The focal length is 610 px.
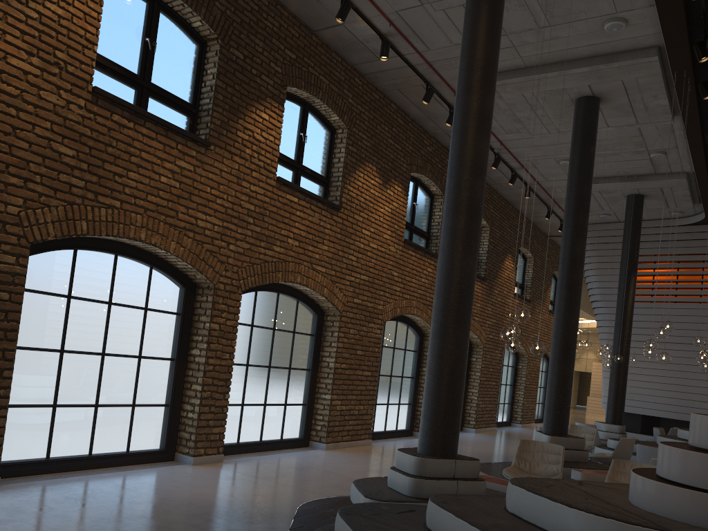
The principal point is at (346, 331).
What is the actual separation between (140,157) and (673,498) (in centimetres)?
584

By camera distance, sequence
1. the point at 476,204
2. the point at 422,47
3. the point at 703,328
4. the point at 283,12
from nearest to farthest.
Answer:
1. the point at 476,204
2. the point at 283,12
3. the point at 422,47
4. the point at 703,328

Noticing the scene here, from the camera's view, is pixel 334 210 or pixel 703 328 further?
pixel 703 328

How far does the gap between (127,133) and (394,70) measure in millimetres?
4989

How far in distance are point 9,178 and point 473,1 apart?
458cm

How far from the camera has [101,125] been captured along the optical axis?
611 cm

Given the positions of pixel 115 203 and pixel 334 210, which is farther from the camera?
pixel 334 210

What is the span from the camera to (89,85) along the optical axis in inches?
235

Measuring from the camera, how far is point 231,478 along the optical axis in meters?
6.95

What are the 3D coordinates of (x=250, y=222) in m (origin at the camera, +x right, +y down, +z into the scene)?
(-1.26, -1.43, 7.99)

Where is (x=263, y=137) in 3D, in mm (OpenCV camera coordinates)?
(-1107, -2576, 8115)

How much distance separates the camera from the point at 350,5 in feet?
25.5

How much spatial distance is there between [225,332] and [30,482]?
286 cm

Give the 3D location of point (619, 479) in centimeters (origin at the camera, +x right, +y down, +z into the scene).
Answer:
(294, 160, 659)

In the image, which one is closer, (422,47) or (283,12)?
(283,12)

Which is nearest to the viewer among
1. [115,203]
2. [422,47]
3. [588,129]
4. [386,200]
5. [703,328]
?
[115,203]

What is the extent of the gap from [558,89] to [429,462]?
6.79 m

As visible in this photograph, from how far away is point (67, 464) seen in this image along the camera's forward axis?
21.0 feet

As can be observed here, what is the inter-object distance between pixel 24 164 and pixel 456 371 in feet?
14.2

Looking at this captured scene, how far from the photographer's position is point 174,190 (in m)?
6.91

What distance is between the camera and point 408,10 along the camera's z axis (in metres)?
8.00

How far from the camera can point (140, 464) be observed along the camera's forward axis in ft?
23.5

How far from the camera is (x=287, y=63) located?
8394mm
